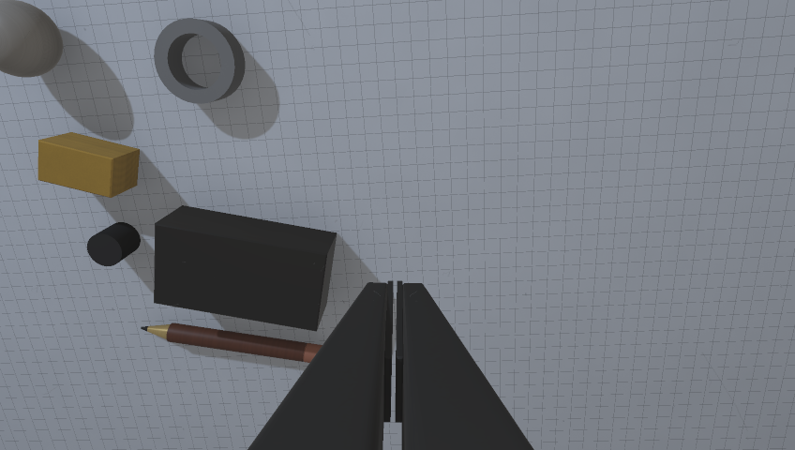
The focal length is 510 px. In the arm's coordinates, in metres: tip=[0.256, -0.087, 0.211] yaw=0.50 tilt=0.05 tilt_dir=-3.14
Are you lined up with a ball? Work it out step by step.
Ball: pixel (27, 39)
Where the gripper would land: (409, 155)
Error right in the image: about -0.215 m
Error up in the image: about 0.067 m
Image right, in the arm's axes = (cos(yaw), sin(yaw)) = (cos(0.50), sin(0.50)) = (0.878, 0.479)
Image up, in the arm's axes = (-sin(yaw), cos(yaw)) = (-0.479, 0.878)
Move = error right * image right + error up * image up = -0.215 * (0.878, 0.479) + 0.067 * (-0.479, 0.878) = (-0.221, -0.044) m
Goal = tip + move = (0.256, -0.087) + (-0.221, -0.044) = (0.035, -0.131) m
Distance to move = sqrt((-0.221)^2 + (-0.044)^2) = 0.225 m
Lined up (within 0.02 m)? 0.225 >= 0.02, so no
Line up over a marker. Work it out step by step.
Marker: pixel (235, 341)
Where the gripper would land: (409, 155)
Error right in the image: about -0.124 m
Error up in the image: about -0.137 m
Image right, in the arm's axes = (cos(yaw), sin(yaw)) = (cos(0.50), sin(0.50)) = (0.878, 0.479)
Image up, in the arm's axes = (-sin(yaw), cos(yaw)) = (-0.479, 0.878)
Move = error right * image right + error up * image up = -0.124 * (0.878, 0.479) + (-0.137) * (-0.479, 0.878) = (-0.043, -0.180) m
Goal = tip + move = (0.256, -0.087) + (-0.043, -0.180) = (0.213, -0.267) m
Distance to move = sqrt((-0.043)^2 + (-0.180)^2) = 0.185 m
Lined up already (within 0.02 m)? 0.185 >= 0.02, so no
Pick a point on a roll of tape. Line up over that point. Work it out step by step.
Roll of tape: pixel (176, 71)
Where the gripper would land: (409, 155)
Error right in the image: about -0.143 m
Error up in the image: about 0.051 m
Image right, in the arm's axes = (cos(yaw), sin(yaw)) = (cos(0.50), sin(0.50)) = (0.878, 0.479)
Image up, in the arm's axes = (-sin(yaw), cos(yaw)) = (-0.479, 0.878)
Move = error right * image right + error up * image up = -0.143 * (0.878, 0.479) + 0.051 * (-0.479, 0.878) = (-0.150, -0.024) m
Goal = tip + move = (0.256, -0.087) + (-0.150, -0.024) = (0.106, -0.111) m
Distance to move = sqrt((-0.150)^2 + (-0.024)^2) = 0.152 m
Lined up already (within 0.02 m)? 0.152 >= 0.02, so no
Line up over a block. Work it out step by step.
Block: pixel (243, 267)
Where the gripper would land: (409, 155)
Error right in the image: about -0.103 m
Error up in the image: about -0.066 m
Image right, in the arm's axes = (cos(yaw), sin(yaw)) = (cos(0.50), sin(0.50)) = (0.878, 0.479)
Image up, in the arm's axes = (-sin(yaw), cos(yaw)) = (-0.479, 0.878)
Move = error right * image right + error up * image up = -0.103 * (0.878, 0.479) + (-0.066) * (-0.479, 0.878) = (-0.059, -0.107) m
Goal = tip + move = (0.256, -0.087) + (-0.059, -0.107) = (0.197, -0.194) m
Distance to move = sqrt((-0.059)^2 + (-0.107)^2) = 0.122 m
Lined up already (within 0.02 m)? 0.122 >= 0.02, so no
